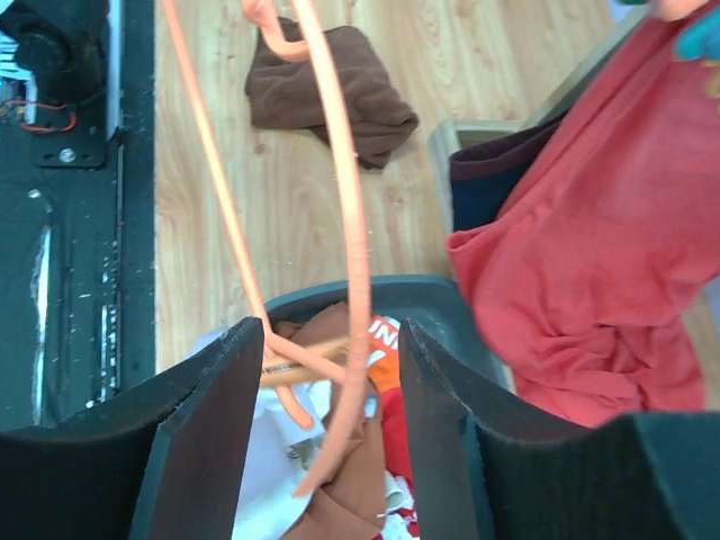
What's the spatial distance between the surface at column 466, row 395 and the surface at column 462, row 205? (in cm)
Just about 35.6 cm.
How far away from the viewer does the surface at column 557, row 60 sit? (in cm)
The depth is 73.7 cm.
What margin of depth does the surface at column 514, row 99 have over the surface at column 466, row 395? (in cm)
The surface at column 514, row 99 sits 60.2 cm further back.
